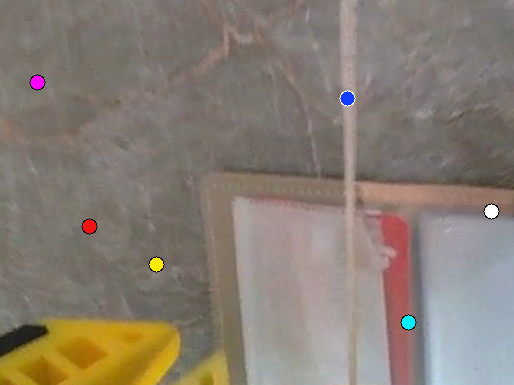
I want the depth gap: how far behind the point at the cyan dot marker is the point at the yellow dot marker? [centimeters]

7.0cm

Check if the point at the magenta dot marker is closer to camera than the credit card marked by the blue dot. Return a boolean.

False

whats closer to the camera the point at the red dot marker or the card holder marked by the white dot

The card holder marked by the white dot

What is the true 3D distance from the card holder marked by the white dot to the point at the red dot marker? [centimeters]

15.8cm

